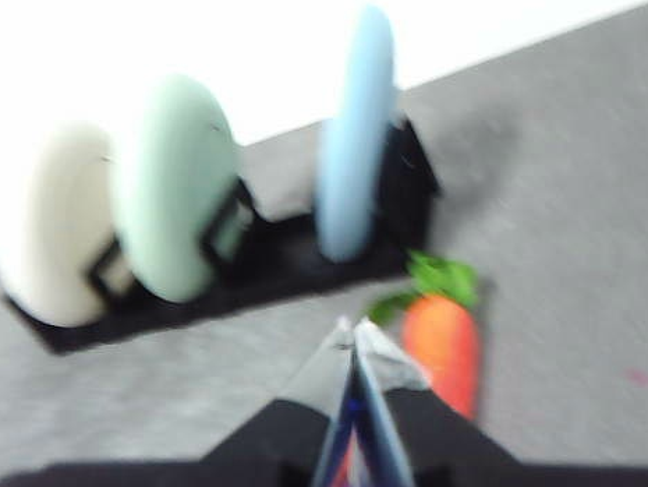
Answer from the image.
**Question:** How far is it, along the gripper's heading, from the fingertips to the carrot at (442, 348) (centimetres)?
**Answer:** Measured along the approach axis, the fingertips are short of the carrot at (442, 348) by 19.2 cm.

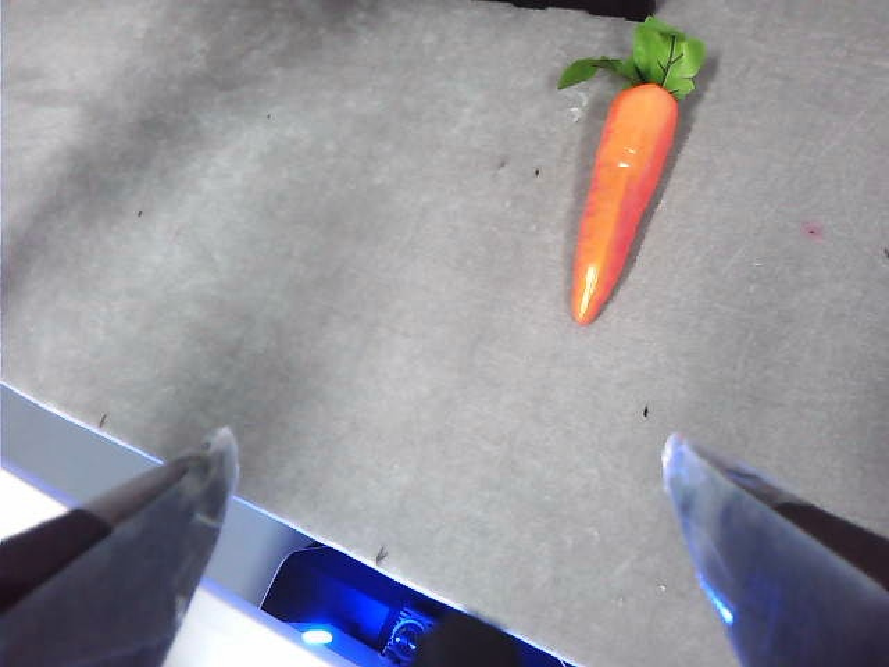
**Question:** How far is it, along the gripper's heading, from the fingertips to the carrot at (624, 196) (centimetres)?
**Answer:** Measured along the approach axis, the fingertips are short of the carrot at (624, 196) by 23.4 cm.

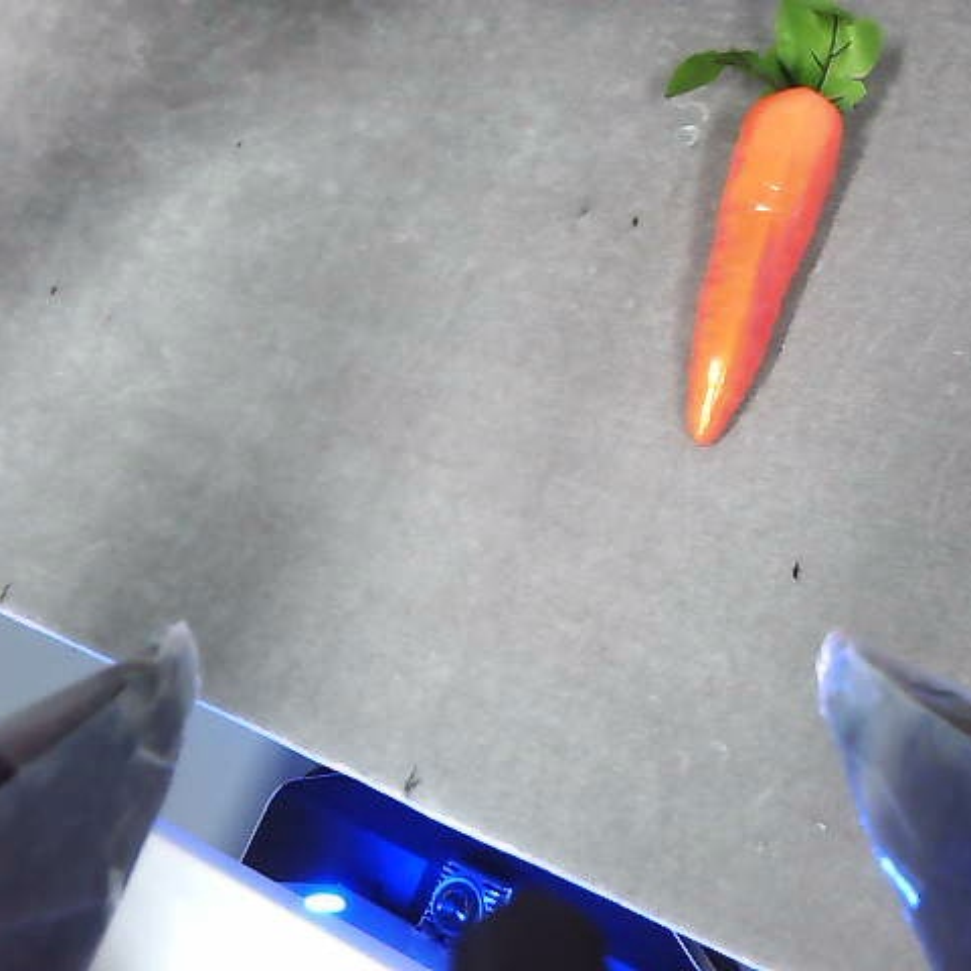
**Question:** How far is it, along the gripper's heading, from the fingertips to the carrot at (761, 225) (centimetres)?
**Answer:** Measured along the approach axis, the fingertips are short of the carrot at (761, 225) by 23.9 cm.

